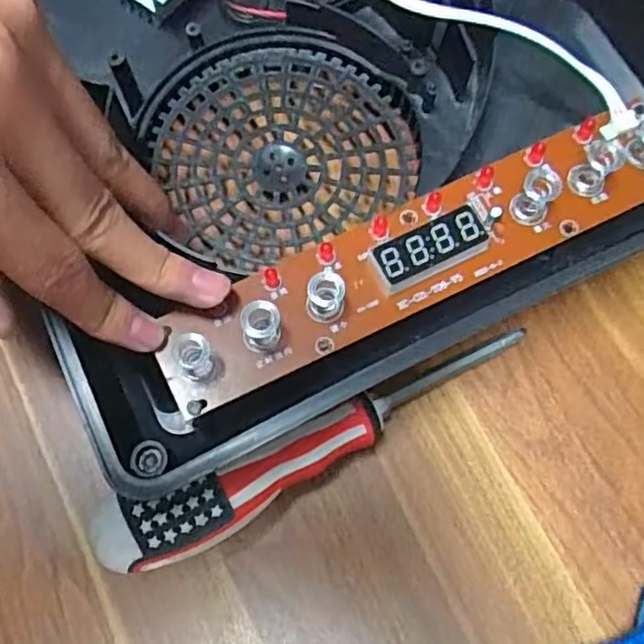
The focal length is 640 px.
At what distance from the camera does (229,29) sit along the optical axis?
0.30m

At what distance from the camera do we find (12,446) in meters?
0.26

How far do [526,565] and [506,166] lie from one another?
153mm

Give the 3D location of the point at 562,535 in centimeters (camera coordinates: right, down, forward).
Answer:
(9.5, 8.5, 25.2)

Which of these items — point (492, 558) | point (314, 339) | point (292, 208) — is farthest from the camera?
point (292, 208)

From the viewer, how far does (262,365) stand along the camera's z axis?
0.22 metres

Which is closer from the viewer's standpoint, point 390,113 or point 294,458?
point 294,458

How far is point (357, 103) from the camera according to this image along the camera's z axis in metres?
0.30

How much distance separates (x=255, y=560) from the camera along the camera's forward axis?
24.5cm

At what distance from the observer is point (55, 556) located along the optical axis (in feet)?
0.80

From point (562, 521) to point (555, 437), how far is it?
0.111 ft

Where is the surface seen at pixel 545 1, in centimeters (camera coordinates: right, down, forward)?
(9.9, -14.2, 30.3)

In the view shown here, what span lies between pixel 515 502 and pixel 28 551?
195 millimetres

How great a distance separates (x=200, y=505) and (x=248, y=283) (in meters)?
0.08

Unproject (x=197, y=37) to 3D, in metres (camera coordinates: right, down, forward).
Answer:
(-0.056, -0.128, 0.299)

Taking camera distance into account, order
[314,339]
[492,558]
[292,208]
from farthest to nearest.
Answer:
[292,208]
[492,558]
[314,339]

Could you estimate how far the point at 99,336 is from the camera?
0.21 metres

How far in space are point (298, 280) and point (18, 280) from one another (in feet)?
0.31

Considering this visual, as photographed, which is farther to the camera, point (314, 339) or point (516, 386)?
point (516, 386)

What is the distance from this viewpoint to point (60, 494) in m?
0.25

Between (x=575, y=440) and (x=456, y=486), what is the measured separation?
0.05m

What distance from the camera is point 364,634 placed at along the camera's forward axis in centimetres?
23.7
